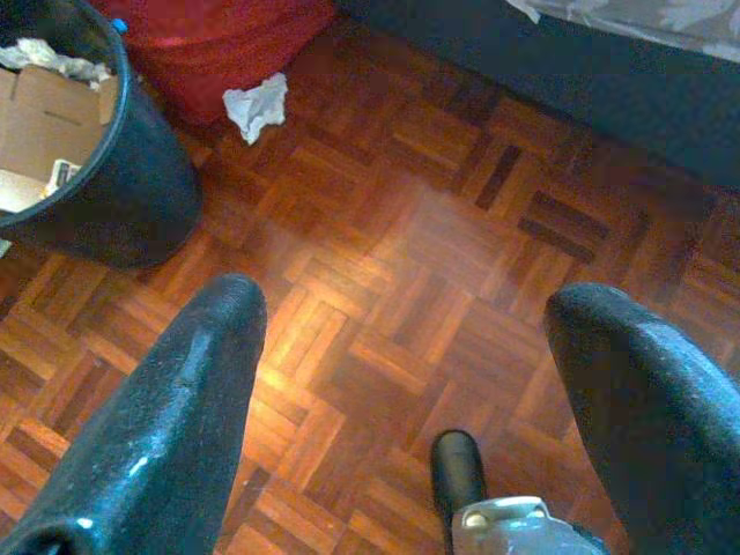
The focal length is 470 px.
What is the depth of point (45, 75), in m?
0.57
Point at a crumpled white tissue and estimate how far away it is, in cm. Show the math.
Position in the image: (257, 106)
Endpoints: (230, 120), (284, 101)
Span in the image = sqrt((284 - 230)^2 + (120 - 101)^2) = 57 px
Actual span: about 9.7 cm
Depth = focal length * actual span / span in the image = 470 * 9.7 / 57 = 80.0 cm
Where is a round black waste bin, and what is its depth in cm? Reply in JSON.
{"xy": [104, 172], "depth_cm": 46.7}
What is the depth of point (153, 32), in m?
0.60
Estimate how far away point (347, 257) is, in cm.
72.1
